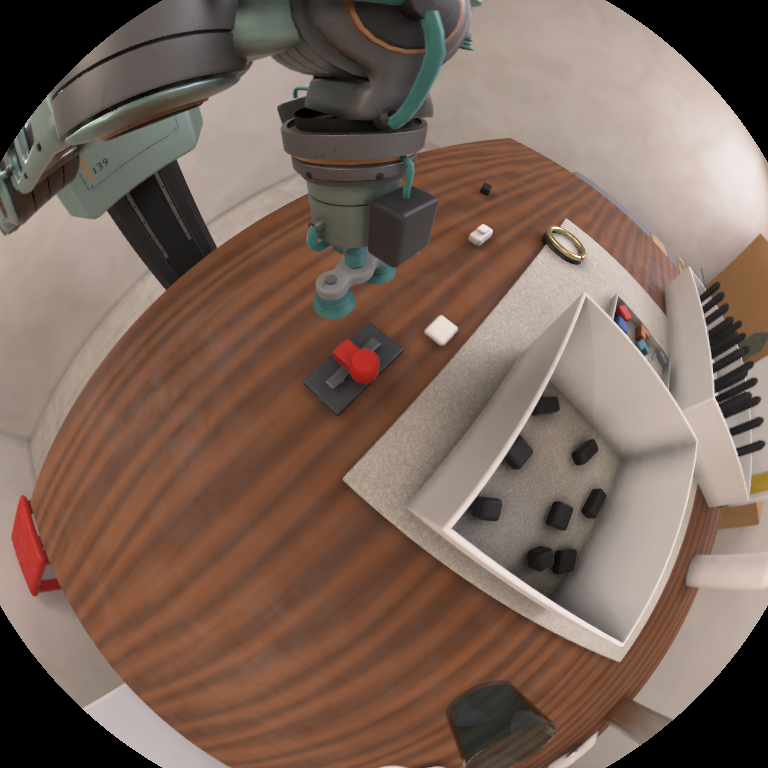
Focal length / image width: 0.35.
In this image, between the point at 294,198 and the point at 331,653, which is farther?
the point at 294,198

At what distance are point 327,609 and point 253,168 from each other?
2303mm

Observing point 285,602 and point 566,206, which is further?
point 566,206

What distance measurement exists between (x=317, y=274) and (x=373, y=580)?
0.356 m

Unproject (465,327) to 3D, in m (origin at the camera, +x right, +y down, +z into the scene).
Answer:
(0.098, -0.068, 0.305)

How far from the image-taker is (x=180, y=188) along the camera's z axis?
16.97 inches

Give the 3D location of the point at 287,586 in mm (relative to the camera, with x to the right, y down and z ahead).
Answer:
(-93, 196, 195)

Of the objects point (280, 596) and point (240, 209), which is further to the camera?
point (240, 209)

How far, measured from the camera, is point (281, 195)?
152.9 centimetres

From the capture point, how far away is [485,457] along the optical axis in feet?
0.464

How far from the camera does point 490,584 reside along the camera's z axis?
198 mm

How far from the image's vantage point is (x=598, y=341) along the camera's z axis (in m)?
0.193

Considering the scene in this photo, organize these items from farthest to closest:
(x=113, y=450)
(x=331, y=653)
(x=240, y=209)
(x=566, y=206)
(x=240, y=209) → (x=566, y=206) → (x=113, y=450) → (x=331, y=653)

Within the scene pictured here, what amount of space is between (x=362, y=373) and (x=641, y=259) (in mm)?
884

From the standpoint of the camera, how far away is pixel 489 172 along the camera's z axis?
19.30 inches

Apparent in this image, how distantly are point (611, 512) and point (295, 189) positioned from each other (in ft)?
7.560

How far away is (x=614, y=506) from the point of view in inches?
8.32

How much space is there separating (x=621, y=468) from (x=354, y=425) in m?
0.351

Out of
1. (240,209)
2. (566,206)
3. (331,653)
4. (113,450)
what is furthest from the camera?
(240,209)

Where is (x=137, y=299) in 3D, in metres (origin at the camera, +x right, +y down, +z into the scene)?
(-1.618, -0.555, 1.161)

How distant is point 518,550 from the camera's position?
211 mm

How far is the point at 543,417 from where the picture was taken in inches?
10.36
